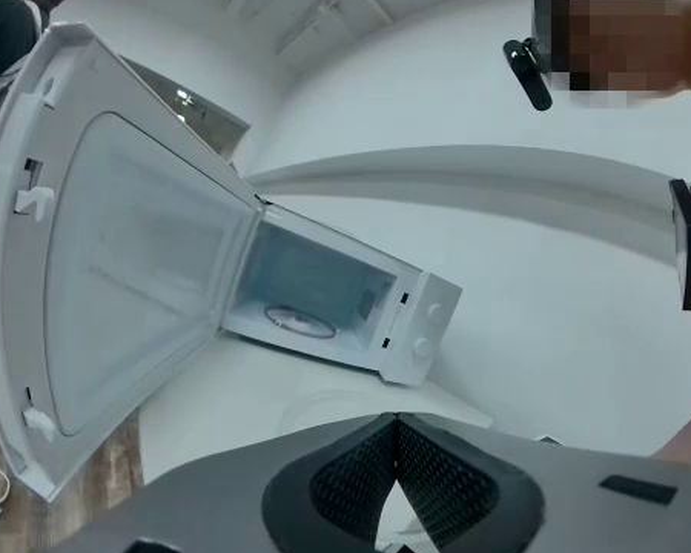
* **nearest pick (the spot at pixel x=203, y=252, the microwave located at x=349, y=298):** the spot at pixel x=203, y=252
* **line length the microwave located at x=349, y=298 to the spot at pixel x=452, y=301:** 316 millimetres
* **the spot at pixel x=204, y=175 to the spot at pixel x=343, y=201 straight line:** 1166 millimetres
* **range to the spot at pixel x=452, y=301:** 449 millimetres
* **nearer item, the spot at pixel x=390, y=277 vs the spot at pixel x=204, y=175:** the spot at pixel x=204, y=175
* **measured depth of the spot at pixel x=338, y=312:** 680 millimetres
